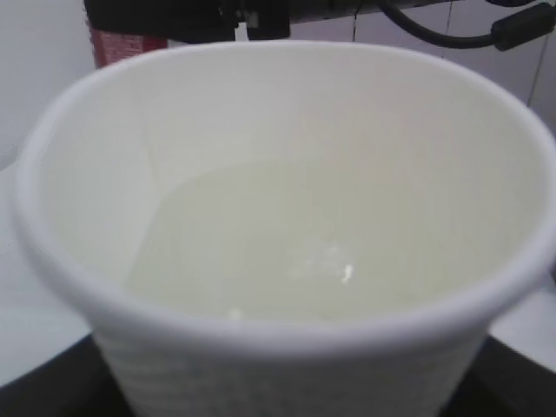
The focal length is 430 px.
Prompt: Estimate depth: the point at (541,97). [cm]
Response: about 219.8 centimetres

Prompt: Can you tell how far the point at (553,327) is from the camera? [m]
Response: about 0.302 metres

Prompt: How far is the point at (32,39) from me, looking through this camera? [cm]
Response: about 57.5 centimetres

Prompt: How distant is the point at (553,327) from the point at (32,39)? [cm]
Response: about 66.0 centimetres

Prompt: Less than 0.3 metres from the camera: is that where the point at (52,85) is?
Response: no

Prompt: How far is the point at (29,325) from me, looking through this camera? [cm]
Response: about 31.6 centimetres

